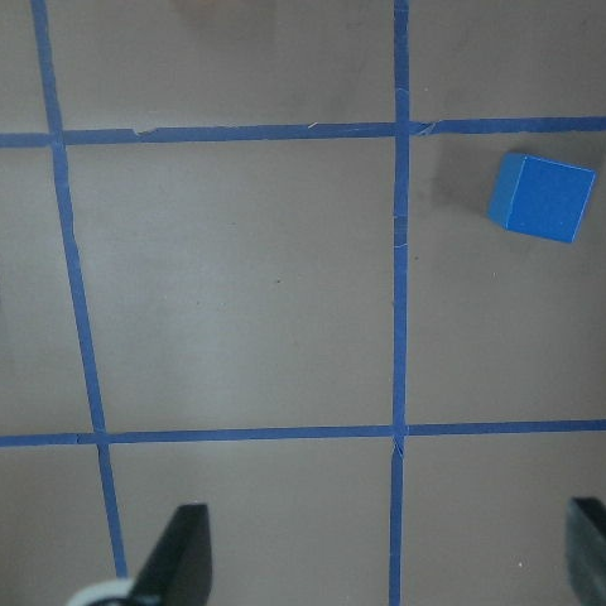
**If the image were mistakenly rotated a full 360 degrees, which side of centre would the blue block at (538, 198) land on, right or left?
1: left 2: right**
2

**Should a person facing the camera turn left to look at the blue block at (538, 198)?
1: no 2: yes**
2

